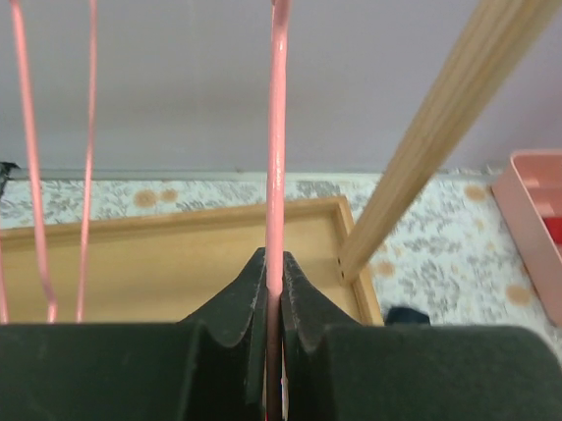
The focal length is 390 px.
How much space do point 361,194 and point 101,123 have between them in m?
0.47

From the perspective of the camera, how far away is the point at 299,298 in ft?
0.31

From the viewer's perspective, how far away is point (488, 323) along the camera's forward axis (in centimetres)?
60.9

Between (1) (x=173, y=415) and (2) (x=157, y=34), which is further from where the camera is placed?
(2) (x=157, y=34)

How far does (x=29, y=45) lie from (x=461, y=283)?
2.388 feet

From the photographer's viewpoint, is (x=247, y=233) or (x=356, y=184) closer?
(x=247, y=233)

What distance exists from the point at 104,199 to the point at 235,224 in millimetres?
235

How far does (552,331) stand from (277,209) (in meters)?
0.70

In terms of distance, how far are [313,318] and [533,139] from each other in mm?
823

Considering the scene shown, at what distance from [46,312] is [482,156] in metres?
0.81

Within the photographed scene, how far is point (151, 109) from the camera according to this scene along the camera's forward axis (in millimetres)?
599

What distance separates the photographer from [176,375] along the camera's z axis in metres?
0.03

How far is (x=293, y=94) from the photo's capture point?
1.951 feet

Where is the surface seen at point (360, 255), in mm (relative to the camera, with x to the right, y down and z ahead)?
(107, 61, 523)

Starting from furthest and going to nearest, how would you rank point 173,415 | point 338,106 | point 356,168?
point 356,168 → point 338,106 → point 173,415

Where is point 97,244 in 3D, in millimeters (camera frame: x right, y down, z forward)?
(-291, 55, 607)

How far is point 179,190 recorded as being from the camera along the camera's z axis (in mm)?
685

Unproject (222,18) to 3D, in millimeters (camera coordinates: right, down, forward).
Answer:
(-74, -243, 484)

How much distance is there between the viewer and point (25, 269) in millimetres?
574

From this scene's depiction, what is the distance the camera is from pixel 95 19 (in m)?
0.47

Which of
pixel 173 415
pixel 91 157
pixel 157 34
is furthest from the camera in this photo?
pixel 91 157

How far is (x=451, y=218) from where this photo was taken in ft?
2.32

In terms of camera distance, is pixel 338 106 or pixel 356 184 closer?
pixel 338 106
